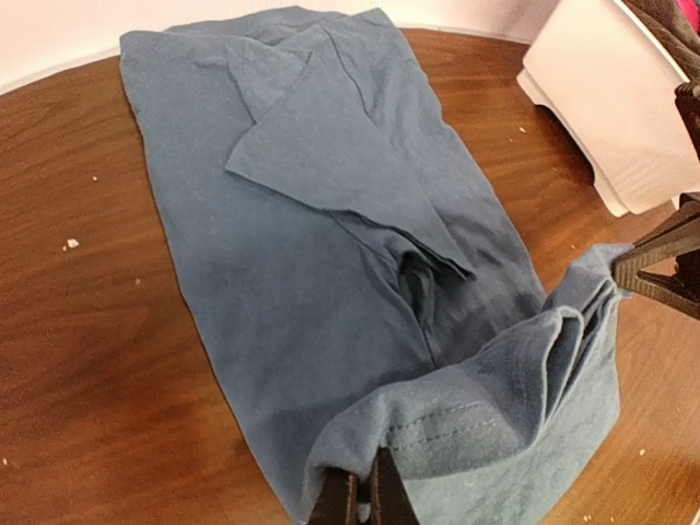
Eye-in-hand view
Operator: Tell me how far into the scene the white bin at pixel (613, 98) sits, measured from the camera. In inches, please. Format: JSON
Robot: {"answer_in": 11.5}
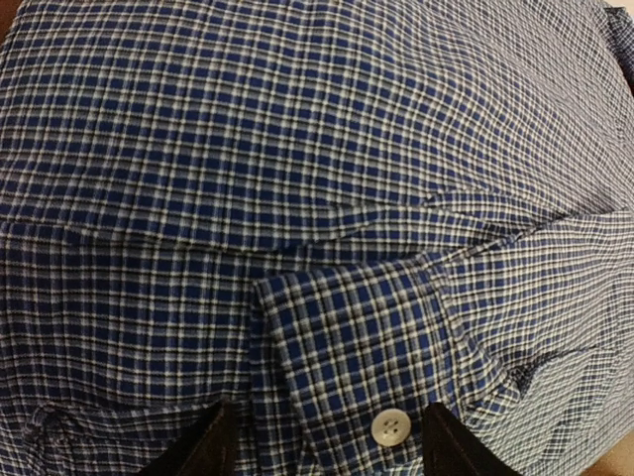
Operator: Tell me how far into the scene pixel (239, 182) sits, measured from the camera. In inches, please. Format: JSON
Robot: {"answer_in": 3.7}
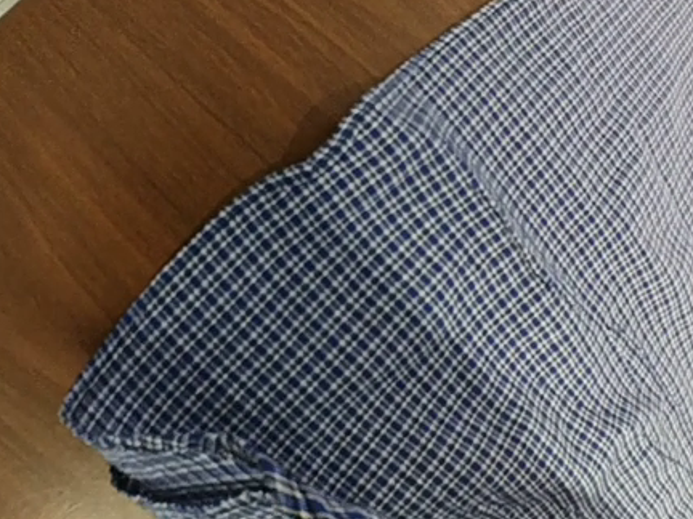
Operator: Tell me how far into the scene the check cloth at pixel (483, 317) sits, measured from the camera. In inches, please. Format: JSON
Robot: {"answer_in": 9.0}
